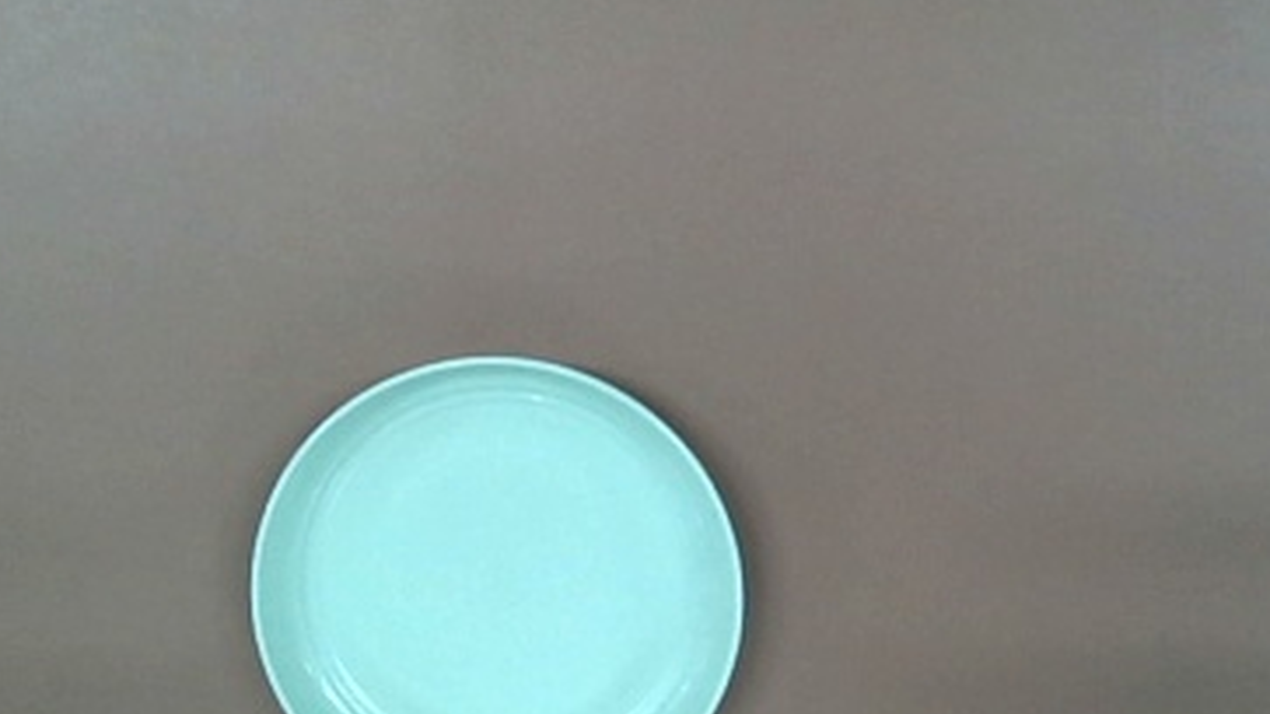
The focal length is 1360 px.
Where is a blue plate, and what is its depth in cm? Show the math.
Position in the image: (498, 561)
Edges: (253, 595), (739, 595)
Size in pixels = 739 − 253 = 486 px
True size ≈ 19.8 cm
Depth = focal length × true size / size in pixels = 1360 × 19.8 / 486 = 55.4 cm
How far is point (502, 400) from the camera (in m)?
0.550
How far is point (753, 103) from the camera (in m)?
0.540
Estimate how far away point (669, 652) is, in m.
0.561
